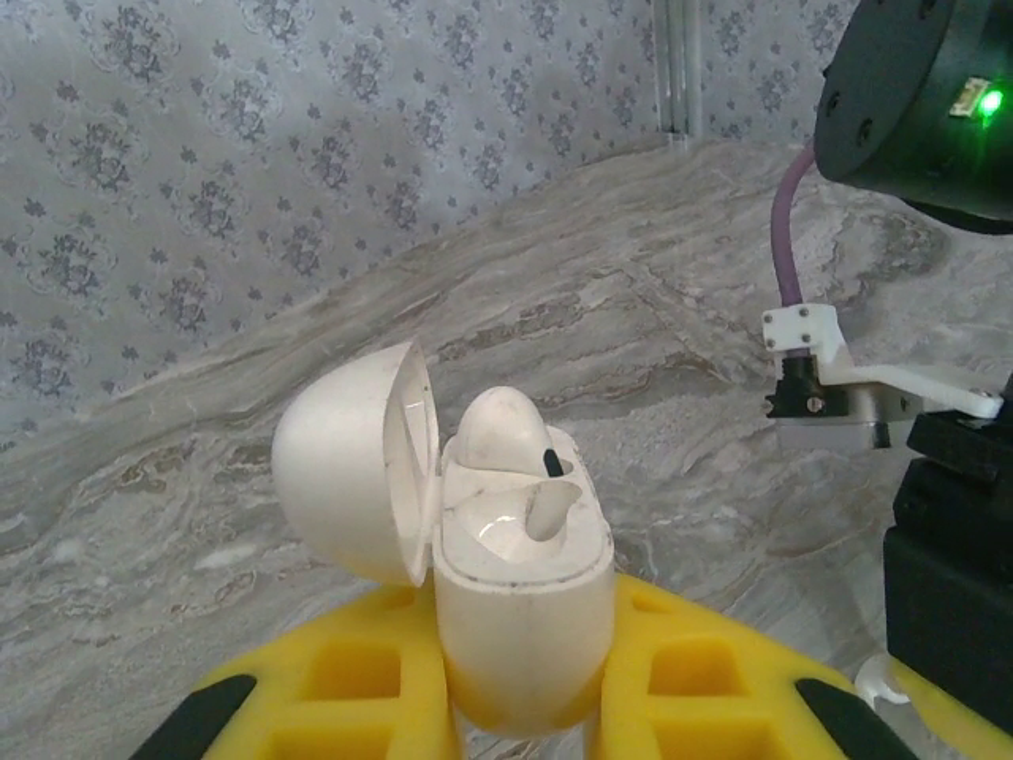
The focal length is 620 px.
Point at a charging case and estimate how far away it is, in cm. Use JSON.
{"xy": [523, 594], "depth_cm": 6.0}
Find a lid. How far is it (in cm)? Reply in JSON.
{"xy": [356, 459], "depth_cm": 6.4}
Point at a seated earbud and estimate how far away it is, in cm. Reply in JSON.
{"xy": [504, 431], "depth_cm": 8.6}
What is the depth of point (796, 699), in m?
0.058
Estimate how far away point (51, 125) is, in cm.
44.4
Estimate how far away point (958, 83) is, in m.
0.125
